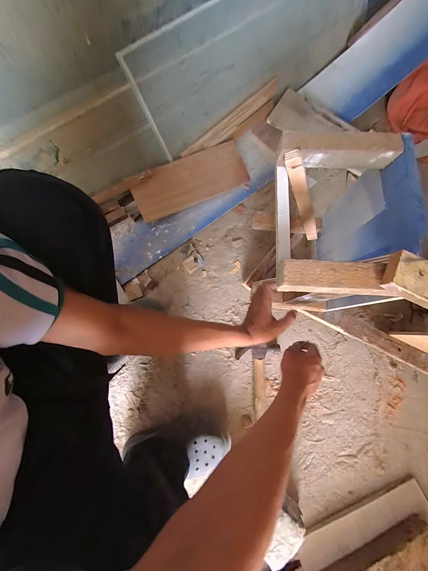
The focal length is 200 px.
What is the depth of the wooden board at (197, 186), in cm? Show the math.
Edges: (134, 202), (242, 159)
True span ≈ 38.3 cm
Span in pixels = sqrt((242 - 134)^2 + (202 - 159)^2) = 116 px
Distance = focal length * true span / span in pixels = 200 * 38.3 / 116 = 66.0 cm
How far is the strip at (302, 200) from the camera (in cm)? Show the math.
Edges: (290, 150), (314, 240)
True span ≈ 21.9 cm
Span in pixels = sqrt((314 - 290)^2 + (240 - 150)^2) = 93 px
Distance = focal length * true span / span in pixels = 200 * 21.9 / 93 = 47.1 cm
